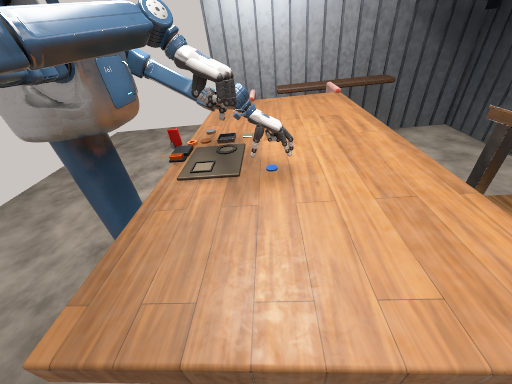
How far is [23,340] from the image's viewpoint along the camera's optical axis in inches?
49.87

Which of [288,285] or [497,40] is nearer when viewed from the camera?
[288,285]

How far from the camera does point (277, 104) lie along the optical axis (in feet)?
6.594

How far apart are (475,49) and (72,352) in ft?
13.988

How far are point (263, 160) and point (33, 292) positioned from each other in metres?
1.859

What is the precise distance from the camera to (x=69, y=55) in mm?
420

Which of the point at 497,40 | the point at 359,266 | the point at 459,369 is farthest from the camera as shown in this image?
the point at 497,40

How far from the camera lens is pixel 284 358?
1.380ft

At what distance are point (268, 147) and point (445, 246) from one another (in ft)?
2.889

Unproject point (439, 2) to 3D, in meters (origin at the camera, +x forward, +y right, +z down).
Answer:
(2.431, 2.038, -2.105)

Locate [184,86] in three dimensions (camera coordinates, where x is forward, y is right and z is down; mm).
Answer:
(1160, -379, -559)

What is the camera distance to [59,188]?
9.080 ft

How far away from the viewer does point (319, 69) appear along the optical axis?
2.846 meters

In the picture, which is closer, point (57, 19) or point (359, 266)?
point (57, 19)

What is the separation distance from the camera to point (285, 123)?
1550 mm

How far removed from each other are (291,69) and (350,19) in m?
0.817

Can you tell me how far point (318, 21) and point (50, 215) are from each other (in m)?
3.664

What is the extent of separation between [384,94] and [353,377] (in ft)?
11.329

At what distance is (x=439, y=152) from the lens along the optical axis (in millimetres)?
2544

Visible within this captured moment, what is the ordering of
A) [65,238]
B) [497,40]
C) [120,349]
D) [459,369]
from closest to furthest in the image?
[459,369], [120,349], [65,238], [497,40]

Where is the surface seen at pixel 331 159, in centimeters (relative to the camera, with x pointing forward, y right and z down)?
(105.0, 36.2, -15.6)

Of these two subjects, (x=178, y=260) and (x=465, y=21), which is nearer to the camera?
(x=178, y=260)

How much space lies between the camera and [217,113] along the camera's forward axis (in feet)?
6.442
